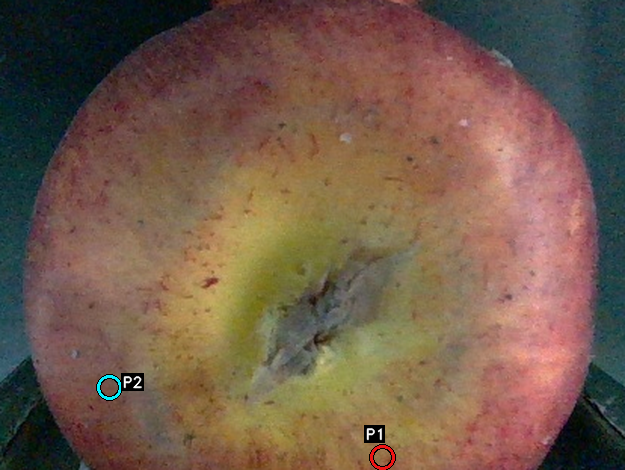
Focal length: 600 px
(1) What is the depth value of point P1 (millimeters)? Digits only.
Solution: 63
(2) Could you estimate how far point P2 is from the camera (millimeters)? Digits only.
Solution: 61
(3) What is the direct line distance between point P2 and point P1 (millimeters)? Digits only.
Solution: 29
